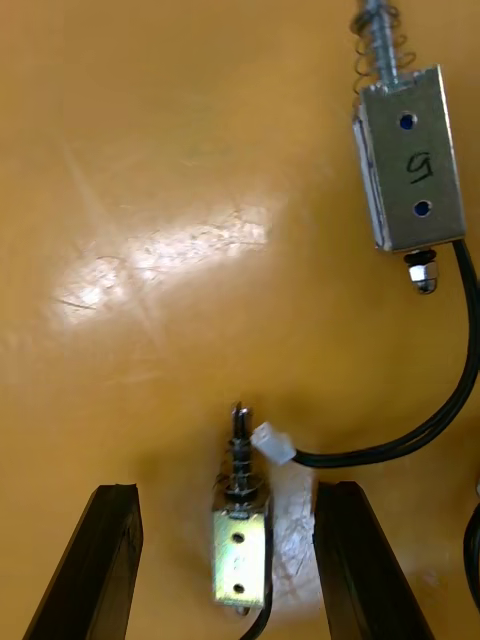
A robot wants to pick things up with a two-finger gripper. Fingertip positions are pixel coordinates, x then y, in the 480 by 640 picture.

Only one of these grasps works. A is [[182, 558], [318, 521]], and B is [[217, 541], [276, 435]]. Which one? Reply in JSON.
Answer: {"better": "A", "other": "finger_hits_object"}

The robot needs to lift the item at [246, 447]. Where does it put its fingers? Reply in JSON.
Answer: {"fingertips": [[177, 485], [317, 496]]}

